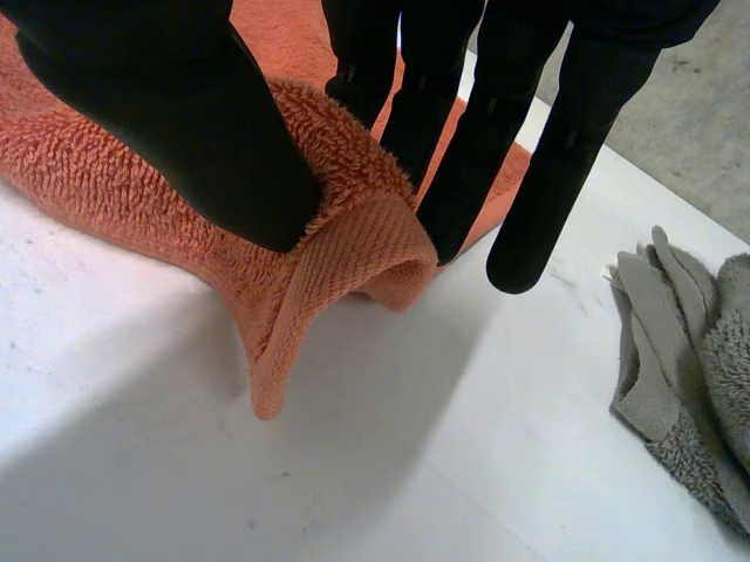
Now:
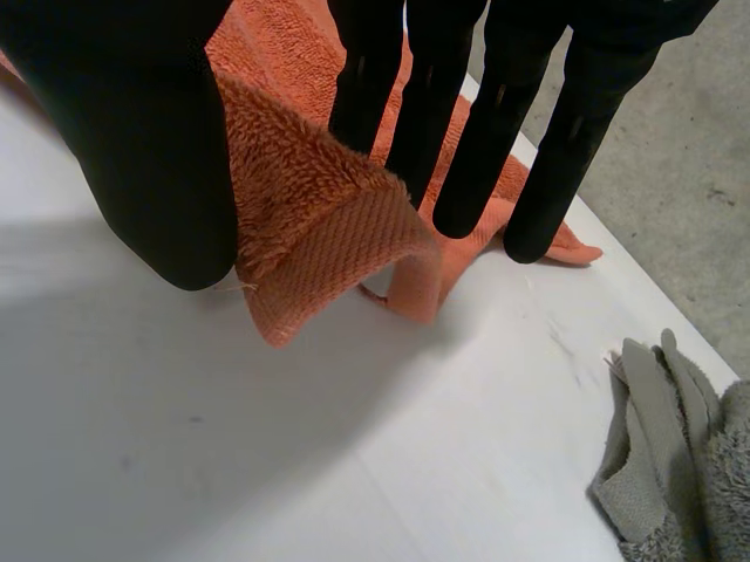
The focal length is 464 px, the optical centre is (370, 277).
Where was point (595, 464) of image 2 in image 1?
[613, 383]
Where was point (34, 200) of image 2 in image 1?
[97, 340]
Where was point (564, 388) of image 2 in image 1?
[572, 321]
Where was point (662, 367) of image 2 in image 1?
[657, 268]
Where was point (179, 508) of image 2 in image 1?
[300, 546]
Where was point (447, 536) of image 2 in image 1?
[503, 492]
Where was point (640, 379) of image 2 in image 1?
[638, 290]
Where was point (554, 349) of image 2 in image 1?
[556, 286]
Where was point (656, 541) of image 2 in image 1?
[675, 436]
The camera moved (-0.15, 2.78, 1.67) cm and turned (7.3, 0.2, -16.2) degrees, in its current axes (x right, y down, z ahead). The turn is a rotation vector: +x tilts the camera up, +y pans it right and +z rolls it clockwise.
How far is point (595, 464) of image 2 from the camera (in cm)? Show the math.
Same point in image 1: (613, 383)
Lens distortion: small
Corrected for the turn = (613, 383) rotated by (-7.3, -0.2, 16.2) degrees = (573, 514)
Shift in y = 514 - 464 = 50 px
Pixels from centre = 514 - 277 = 237 px
Depth = (focal length * move down - pixels from centre * move ahead) / shift = (464 * 2.78 - 237 * 1.67) / 50 = (1289.92 - 395.79) / 50 = 894.13 / 50 = 17.9 cm
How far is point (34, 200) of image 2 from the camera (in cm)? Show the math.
Same point in image 1: (97, 340)
Lens distortion: small
Corrected for the turn = (97, 340) rotated by (-7.3, -0.2, 16.2) degrees = (76, 320)
Shift in y = 320 - 200 = 120 px
Pixels from centre = 320 - 277 = 43 px
Depth = (focal length * move down - pixels from centre * move ahead) / shift = (464 * 2.78 - 43 * 1.67) / 120 = (1289.92 - 71.81) / 120 = 1218.11 / 120 = 10.2 cm
